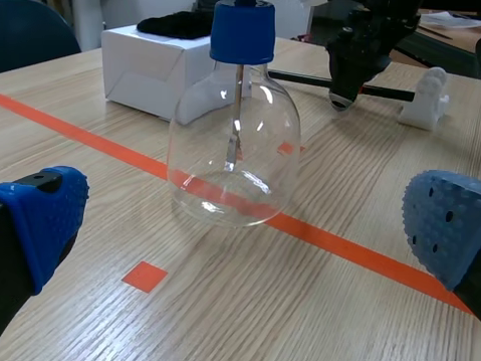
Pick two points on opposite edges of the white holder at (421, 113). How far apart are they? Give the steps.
Physical size ≈ 7.0 cm
Opposite edges: (414, 125), (446, 72)
Size in pixels = √((446 - 414)² + (125 - 72)²) = 62 px
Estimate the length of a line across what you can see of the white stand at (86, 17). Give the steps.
Physical size ≈ 15.6 cm
Opposite edges: (73, 19), (101, 16)
Size in pixels = √((101 - 73)² + (19 - 16)²) = 28 px
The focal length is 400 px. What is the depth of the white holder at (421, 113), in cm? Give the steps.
Depth = focal length × physical size / size in pixels = 400 × 7.0 / 62 = 45.2 cm
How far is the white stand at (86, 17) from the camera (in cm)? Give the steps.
Depth = focal length × physical size / size in pixels = 400 × 15.6 / 28 = 222.9 cm
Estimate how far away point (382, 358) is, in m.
0.201
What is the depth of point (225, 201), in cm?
26.0
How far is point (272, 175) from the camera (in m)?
0.257
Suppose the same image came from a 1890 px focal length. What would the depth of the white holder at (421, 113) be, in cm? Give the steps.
Depth = focal length × physical size / size in pixels = 1890 × 7.0 / 62 = 213.4 cm
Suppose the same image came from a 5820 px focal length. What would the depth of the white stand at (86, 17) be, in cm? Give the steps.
Depth = focal length × physical size / size in pixels = 5820 × 15.6 / 28 = 3242.6 cm
